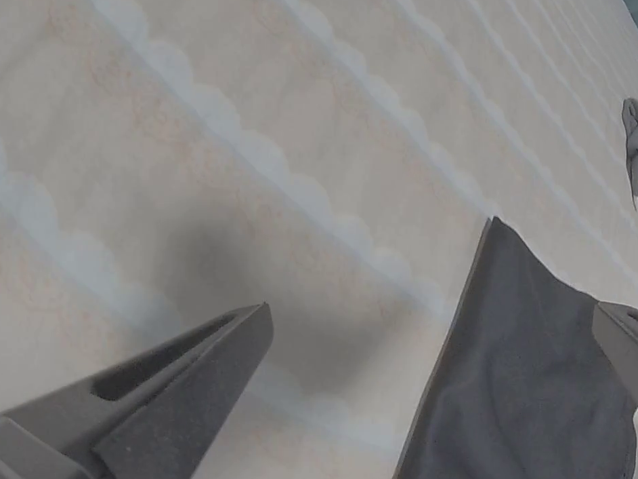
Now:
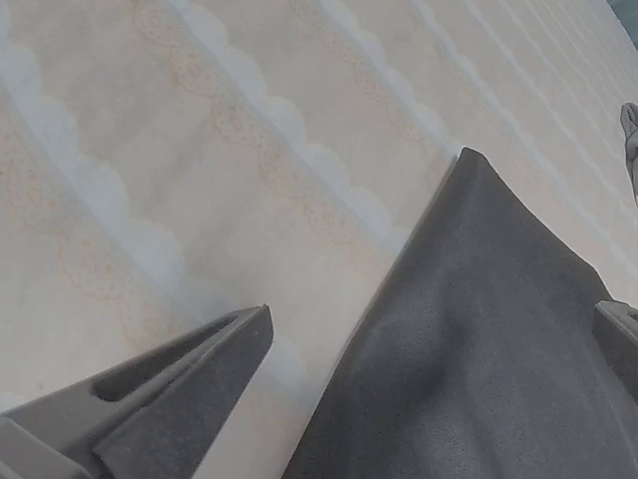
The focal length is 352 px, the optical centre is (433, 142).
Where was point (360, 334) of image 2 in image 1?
[432, 397]
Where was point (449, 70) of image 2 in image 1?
[480, 125]
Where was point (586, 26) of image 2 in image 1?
[592, 16]
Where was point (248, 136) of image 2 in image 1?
[326, 259]
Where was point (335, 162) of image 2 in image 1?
[398, 259]
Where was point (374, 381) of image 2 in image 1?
[446, 431]
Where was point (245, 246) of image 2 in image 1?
[342, 356]
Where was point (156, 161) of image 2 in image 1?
hidden
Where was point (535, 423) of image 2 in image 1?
[552, 430]
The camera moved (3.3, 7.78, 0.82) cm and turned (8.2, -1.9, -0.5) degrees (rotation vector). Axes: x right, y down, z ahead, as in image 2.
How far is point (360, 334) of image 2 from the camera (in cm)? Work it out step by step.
Match in image 1: (432, 397)
Lens distortion: too large to triangulate
Depth ≈ 13.2 cm
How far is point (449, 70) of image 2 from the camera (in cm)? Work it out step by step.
Match in image 1: (480, 125)
Lens distortion: small
Without the rotation = (480, 125) rotated by (-8.2, 1.9, 0.5) degrees = (492, 176)
Parallax in y = 176 - 70 = 106 px
Pixels from centre = 176 - 142 = 34 px
Depth = (focal length * move down - pixels from centre * move ahead) / parallax = (352 * 7.78 - 34 * 0.82) / 106 = (2738.56 - 27.88) / 106 = 2710.68 / 106 = 25.6 cm
